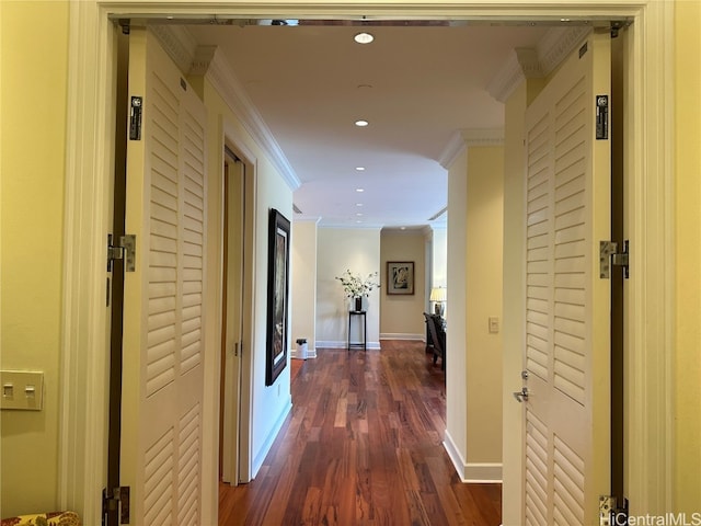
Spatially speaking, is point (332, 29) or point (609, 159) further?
point (332, 29)

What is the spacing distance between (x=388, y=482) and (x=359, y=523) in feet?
1.80

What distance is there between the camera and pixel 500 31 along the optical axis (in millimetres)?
1775

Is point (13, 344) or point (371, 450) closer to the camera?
point (13, 344)

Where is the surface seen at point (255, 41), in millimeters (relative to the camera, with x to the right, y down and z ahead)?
(-425, -994, 1885)

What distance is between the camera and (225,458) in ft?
9.55

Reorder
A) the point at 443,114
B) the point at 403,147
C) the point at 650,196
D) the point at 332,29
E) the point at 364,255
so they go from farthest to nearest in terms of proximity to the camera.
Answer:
1. the point at 364,255
2. the point at 403,147
3. the point at 443,114
4. the point at 332,29
5. the point at 650,196

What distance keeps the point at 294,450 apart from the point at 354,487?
2.60 feet

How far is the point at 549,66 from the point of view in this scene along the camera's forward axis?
1860mm

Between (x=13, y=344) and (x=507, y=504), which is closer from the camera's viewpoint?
(x=13, y=344)

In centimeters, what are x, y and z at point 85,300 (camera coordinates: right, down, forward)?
(-68, 10, 108)

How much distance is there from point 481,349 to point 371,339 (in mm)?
5742

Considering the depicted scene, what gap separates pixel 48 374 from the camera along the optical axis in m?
1.08

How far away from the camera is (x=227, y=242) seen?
2922 mm

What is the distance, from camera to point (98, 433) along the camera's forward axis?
1.09 metres

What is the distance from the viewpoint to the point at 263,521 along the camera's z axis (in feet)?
8.28

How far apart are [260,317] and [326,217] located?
4666 millimetres

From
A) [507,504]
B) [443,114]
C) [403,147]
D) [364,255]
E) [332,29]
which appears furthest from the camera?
[364,255]

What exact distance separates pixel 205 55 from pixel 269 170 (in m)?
1.58

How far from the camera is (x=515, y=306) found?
2234 mm

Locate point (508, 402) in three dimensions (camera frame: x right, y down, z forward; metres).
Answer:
(0.81, 0.72, 2.15)

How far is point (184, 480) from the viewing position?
4.88 feet

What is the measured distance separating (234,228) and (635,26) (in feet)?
7.89
